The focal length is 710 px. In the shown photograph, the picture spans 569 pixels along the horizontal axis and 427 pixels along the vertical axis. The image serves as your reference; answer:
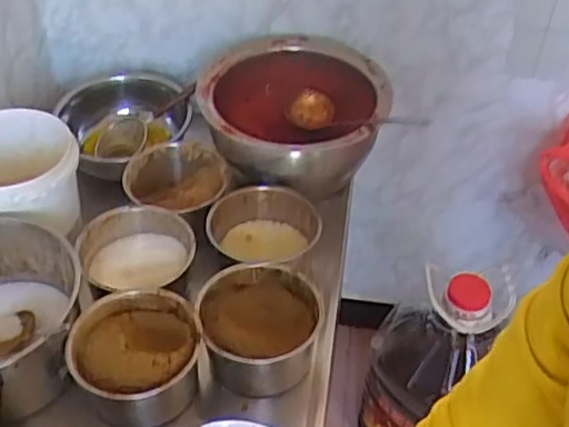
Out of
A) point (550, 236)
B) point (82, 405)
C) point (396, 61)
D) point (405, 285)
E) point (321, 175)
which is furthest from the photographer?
point (405, 285)

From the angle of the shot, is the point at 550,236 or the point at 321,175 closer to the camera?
the point at 321,175

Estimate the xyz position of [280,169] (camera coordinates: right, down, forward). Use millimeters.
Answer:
(-5, -59, 960)

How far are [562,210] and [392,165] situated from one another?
300mm

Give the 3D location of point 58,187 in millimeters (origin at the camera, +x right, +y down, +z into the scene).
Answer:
(-283, -33, 881)

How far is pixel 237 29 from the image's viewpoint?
1.104 m

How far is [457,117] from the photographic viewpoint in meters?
1.138

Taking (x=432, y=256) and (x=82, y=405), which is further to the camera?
(x=432, y=256)

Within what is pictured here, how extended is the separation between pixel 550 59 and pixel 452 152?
0.712ft

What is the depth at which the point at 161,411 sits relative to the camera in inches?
31.54

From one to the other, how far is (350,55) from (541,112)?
310mm

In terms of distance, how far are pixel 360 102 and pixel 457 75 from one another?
0.575 feet

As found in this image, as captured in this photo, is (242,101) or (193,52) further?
(193,52)

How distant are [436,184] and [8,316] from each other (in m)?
0.726

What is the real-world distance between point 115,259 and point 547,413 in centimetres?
69.5

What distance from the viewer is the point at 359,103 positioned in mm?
1033

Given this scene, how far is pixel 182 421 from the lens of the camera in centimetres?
82.3

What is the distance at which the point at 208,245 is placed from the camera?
37.51 inches

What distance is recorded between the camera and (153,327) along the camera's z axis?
0.837 meters

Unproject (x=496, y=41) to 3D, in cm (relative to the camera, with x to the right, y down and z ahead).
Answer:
(31.1, -25.3, 104.9)

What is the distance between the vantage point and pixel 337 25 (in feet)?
3.396

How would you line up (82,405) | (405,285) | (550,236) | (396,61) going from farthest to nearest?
(405,285)
(550,236)
(396,61)
(82,405)

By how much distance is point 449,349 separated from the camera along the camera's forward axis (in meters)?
1.098
